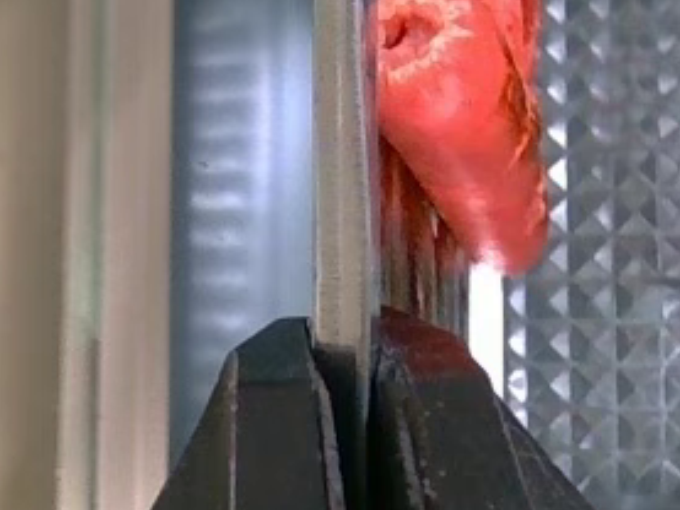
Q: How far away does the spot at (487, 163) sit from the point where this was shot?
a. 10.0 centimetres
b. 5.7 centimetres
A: a
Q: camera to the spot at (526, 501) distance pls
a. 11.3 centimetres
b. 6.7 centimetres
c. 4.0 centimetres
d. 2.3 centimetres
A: b
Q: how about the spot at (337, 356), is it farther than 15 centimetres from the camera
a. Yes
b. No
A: b
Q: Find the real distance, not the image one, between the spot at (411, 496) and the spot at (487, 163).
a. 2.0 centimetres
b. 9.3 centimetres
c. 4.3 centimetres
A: c
